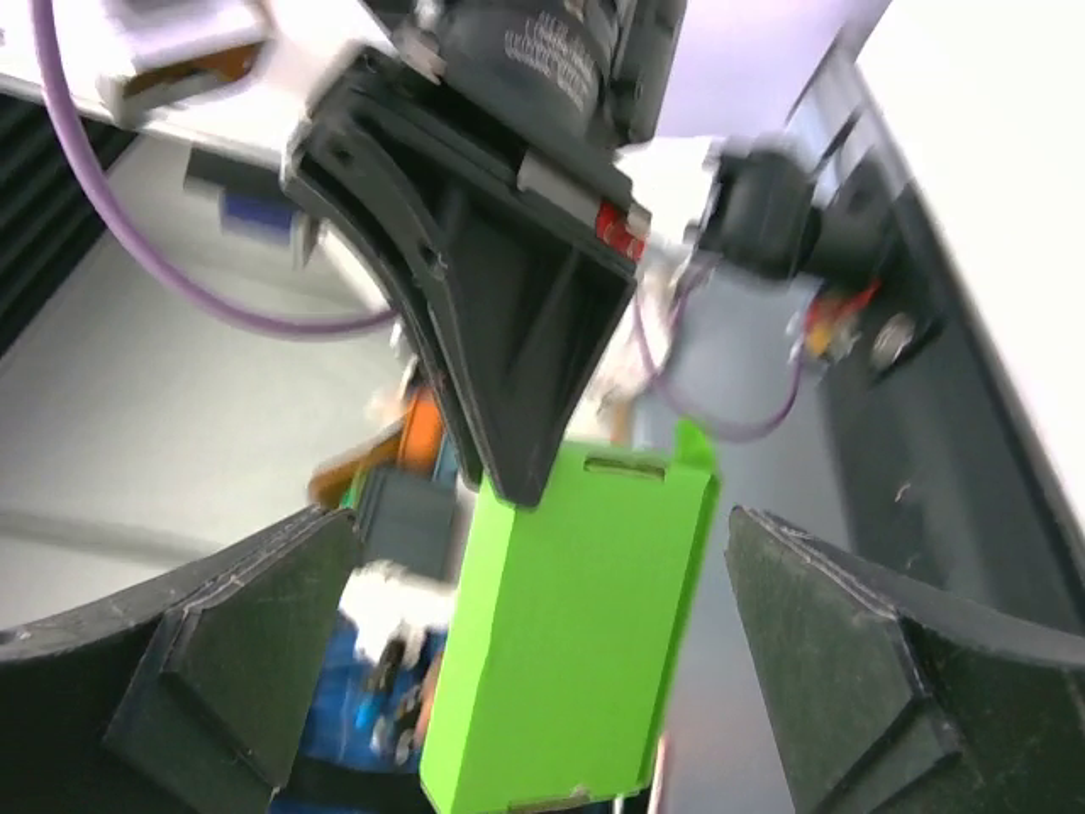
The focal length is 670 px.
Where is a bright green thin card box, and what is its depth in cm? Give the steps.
Location: (578, 585)
Endpoints: (460, 593), (678, 645)
Apparent span = √((678 − 460)² + (645 − 593)²) = 224 px
True span ≈ 8.2 cm
Distance = focal length × true span / apparent span = 670 × 8.2 / 224 = 24.5 cm
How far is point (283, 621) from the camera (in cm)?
10.9
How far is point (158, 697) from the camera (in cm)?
7.9
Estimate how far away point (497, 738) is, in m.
0.216
